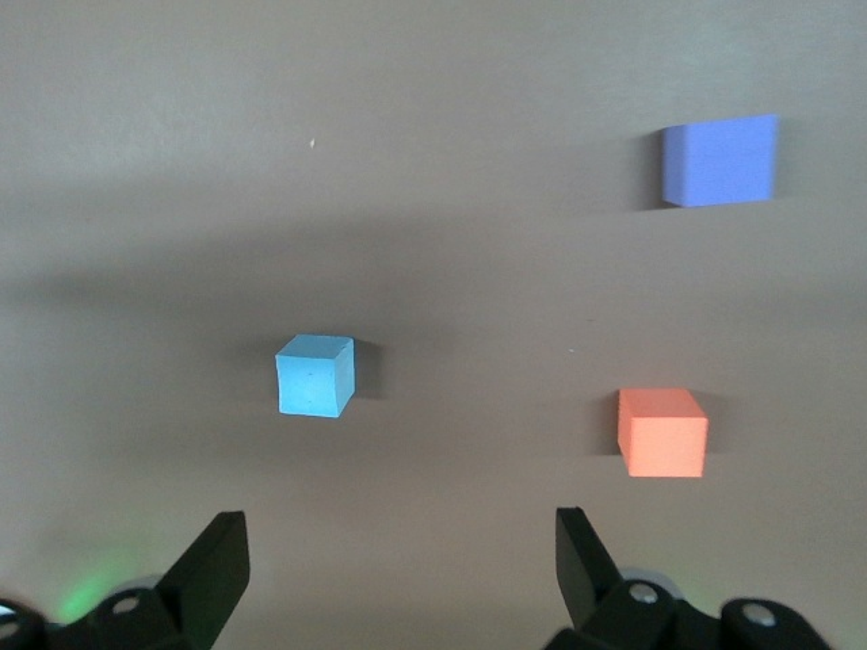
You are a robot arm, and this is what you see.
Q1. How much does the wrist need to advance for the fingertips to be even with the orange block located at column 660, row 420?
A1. 0.286m

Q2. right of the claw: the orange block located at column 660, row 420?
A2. yep

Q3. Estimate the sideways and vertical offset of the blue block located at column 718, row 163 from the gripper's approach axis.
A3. 0.218m to the right, 0.153m up

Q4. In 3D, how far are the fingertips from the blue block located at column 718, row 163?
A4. 0.354m

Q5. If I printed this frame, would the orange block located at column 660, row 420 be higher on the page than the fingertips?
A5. yep

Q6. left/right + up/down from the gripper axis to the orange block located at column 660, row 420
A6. 0.209m to the right, 0.056m down

